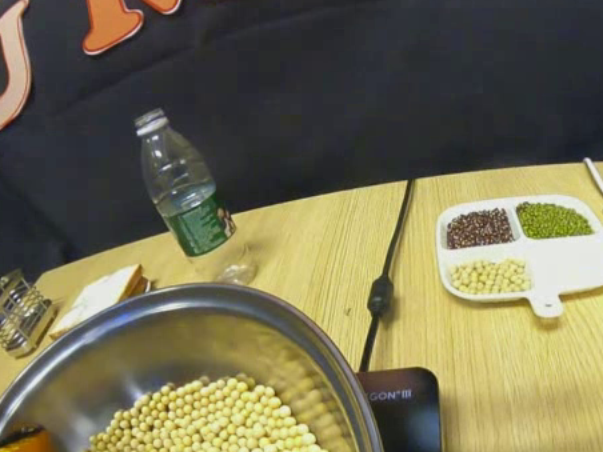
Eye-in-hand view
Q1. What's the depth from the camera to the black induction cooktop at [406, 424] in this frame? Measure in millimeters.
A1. The black induction cooktop at [406, 424] sits about 182 millimeters away.

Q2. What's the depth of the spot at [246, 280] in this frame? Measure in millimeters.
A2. The spot at [246, 280] sits about 467 millimeters away.

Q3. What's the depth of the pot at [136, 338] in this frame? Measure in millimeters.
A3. The pot at [136, 338] sits about 245 millimeters away.

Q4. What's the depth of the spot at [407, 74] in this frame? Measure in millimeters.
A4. The spot at [407, 74] sits about 533 millimeters away.

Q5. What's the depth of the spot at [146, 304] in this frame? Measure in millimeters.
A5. The spot at [146, 304] sits about 242 millimeters away.

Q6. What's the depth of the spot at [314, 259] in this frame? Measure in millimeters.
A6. The spot at [314, 259] sits about 461 millimeters away.

